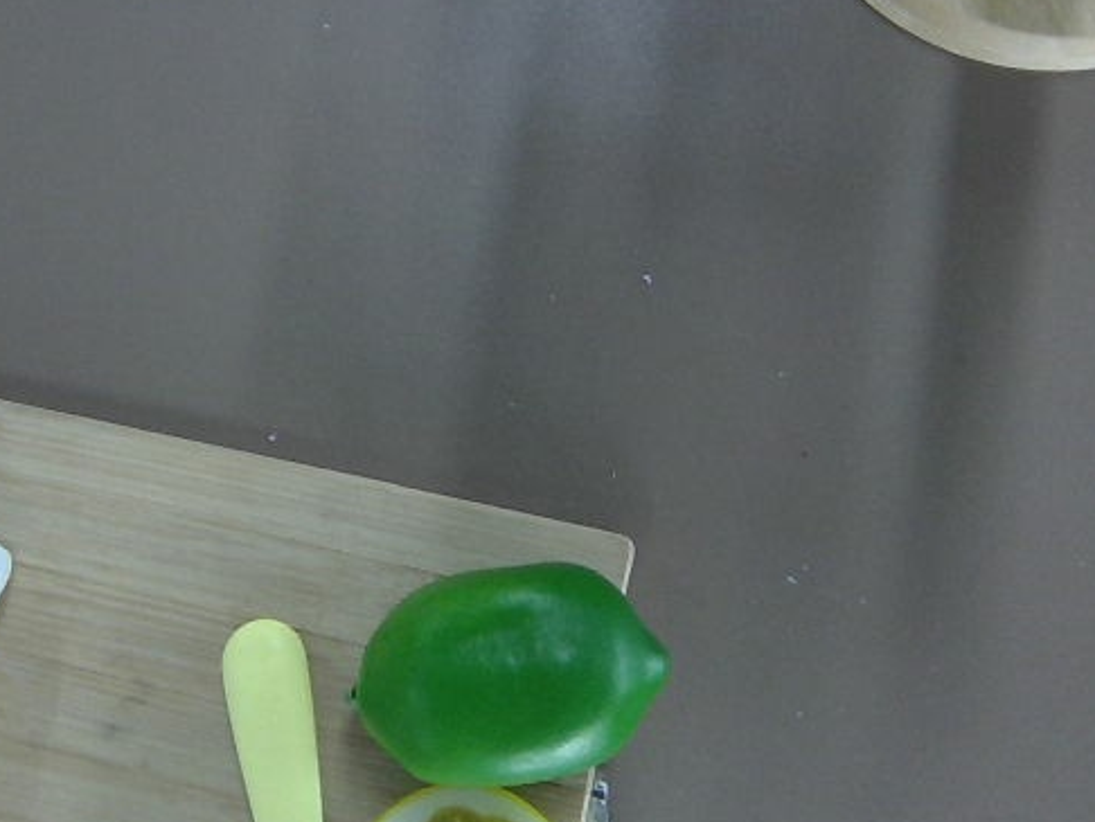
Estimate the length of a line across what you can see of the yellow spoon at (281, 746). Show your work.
Physical size ≈ 2.0 cm
Edges: (238, 753), (316, 742)
Apparent size = √((316 - 238)² + (753 - 742)²) = 79 px
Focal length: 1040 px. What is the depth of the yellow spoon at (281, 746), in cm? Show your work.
Depth = focal length × physical size / apparent size = 1040 × 2.0 / 79 = 26.3 cm
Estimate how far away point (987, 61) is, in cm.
30.6
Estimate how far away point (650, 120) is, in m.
0.310
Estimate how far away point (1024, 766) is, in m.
0.275
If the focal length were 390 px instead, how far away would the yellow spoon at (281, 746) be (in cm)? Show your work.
Depth = focal length × physical size / apparent size = 390 × 2.0 / 79 = 9.9 cm
